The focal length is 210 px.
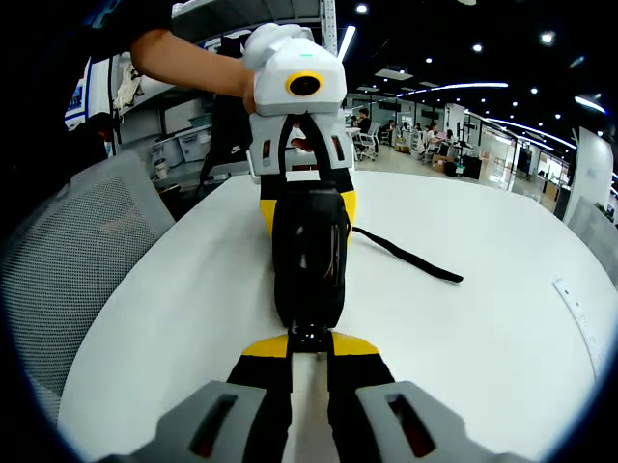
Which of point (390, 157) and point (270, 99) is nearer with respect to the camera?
point (270, 99)

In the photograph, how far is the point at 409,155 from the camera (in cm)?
453.2

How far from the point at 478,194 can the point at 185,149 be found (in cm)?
157.5

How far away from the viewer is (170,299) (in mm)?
152

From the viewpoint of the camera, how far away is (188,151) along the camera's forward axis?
3.662 feet

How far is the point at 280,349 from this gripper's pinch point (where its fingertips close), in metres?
0.045

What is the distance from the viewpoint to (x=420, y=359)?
10.7 centimetres

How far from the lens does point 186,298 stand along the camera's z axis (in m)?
0.156

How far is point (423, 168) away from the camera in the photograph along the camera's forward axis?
12.045 feet

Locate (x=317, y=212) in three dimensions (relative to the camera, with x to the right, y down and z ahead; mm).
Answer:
(2, -15, 112)

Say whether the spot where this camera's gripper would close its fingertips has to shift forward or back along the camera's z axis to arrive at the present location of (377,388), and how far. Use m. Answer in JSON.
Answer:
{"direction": "back", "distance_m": 0.069}

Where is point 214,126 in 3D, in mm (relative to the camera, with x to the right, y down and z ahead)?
(-527, -609, 889)

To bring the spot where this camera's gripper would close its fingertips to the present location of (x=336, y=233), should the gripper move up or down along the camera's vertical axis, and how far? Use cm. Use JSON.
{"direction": "up", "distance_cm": 6.5}

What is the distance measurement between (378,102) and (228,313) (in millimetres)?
6263

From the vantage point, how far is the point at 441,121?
4236 mm

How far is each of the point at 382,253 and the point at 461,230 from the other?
155mm

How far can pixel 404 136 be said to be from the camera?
15.621ft

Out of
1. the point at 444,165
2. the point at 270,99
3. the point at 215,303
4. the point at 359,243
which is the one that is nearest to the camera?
the point at 270,99

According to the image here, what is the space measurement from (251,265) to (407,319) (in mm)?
150

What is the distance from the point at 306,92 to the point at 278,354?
167mm

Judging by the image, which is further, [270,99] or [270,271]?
[270,271]

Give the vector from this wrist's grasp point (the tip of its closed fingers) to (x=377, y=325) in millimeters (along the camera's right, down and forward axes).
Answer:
(43, 1, 10)

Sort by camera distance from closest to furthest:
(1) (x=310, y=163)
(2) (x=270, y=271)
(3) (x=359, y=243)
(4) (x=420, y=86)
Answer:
(2) (x=270, y=271) < (3) (x=359, y=243) < (1) (x=310, y=163) < (4) (x=420, y=86)

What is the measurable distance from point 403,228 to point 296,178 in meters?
0.275

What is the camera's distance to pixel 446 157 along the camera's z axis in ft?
11.500

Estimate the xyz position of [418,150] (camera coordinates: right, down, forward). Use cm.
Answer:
(253.4, -213.1, 410.6)

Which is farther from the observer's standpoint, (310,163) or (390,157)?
(390,157)
